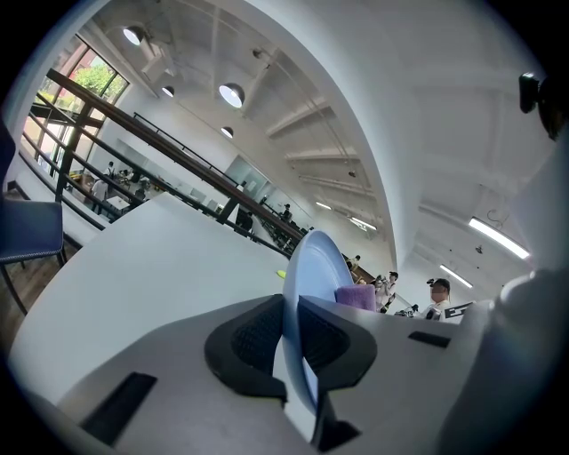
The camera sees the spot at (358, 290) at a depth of 0.19 meters.
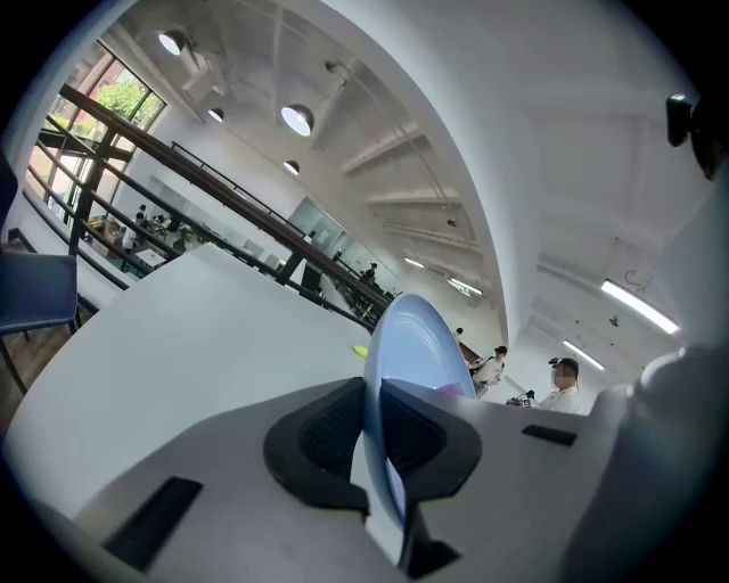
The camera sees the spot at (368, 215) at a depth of 6.76 meters.
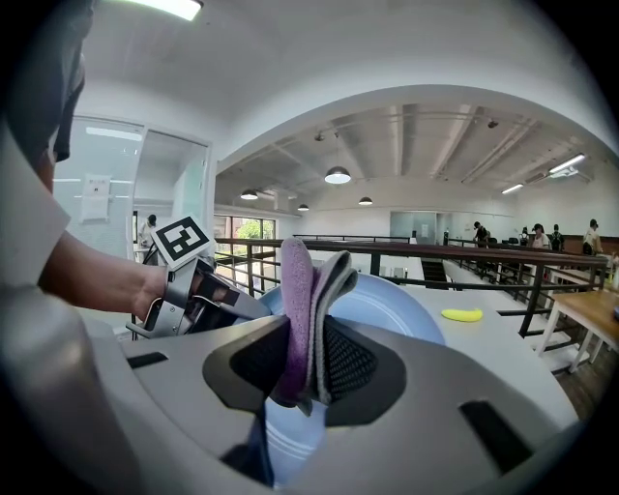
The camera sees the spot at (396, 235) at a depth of 6.12 meters.
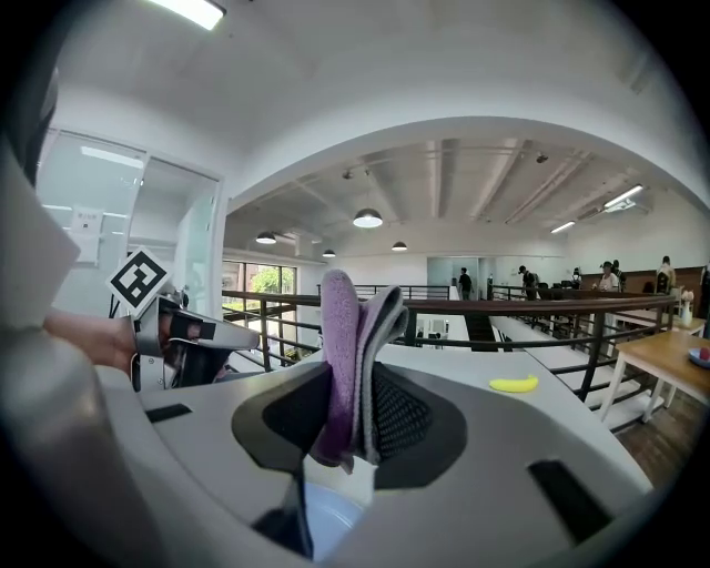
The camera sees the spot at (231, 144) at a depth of 1.56 meters.
